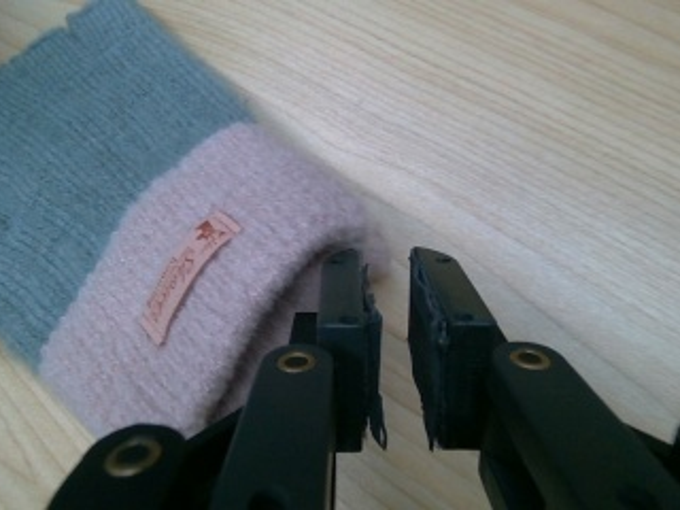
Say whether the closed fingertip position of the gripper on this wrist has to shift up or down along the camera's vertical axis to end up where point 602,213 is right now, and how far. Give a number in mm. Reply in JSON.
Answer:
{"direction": "up", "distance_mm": 21}

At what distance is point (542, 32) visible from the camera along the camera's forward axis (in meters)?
0.15

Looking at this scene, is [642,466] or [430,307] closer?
[642,466]

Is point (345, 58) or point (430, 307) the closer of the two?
point (430, 307)

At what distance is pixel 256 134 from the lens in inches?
4.71

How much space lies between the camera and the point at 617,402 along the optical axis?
0.390 ft

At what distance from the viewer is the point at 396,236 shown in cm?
14.1

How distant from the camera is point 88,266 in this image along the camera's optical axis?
0.12 metres

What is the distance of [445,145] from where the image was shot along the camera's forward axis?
0.483 ft

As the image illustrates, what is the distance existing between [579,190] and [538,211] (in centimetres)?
1.4

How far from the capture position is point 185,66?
0.522 feet

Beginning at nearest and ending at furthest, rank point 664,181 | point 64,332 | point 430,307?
1. point 430,307
2. point 64,332
3. point 664,181

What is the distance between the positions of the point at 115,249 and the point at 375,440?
0.08m

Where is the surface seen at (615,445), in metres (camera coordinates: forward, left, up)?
(0.052, -0.031, -0.022)

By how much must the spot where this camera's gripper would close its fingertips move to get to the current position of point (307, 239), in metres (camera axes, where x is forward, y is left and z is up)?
(-0.013, 0.018, 0.012)

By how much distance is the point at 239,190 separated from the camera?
107 millimetres

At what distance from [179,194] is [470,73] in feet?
0.34

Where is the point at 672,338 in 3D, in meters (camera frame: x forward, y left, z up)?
(0.121, -0.089, -0.023)

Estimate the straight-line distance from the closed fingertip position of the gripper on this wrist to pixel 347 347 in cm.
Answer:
4.1

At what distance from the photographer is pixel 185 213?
10.7 cm

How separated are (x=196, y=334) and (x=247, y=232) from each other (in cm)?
2.4

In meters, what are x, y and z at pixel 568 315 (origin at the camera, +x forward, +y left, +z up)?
(0.127, -0.064, -0.017)

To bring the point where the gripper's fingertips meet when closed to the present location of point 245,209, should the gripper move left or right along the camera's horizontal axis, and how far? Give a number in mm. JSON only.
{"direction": "left", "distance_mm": 32}

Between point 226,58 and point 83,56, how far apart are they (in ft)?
0.16

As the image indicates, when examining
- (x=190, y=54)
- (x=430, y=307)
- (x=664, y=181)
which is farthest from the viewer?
(x=190, y=54)

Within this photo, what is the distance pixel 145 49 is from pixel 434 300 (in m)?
0.14

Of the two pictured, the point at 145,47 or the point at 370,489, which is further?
the point at 145,47
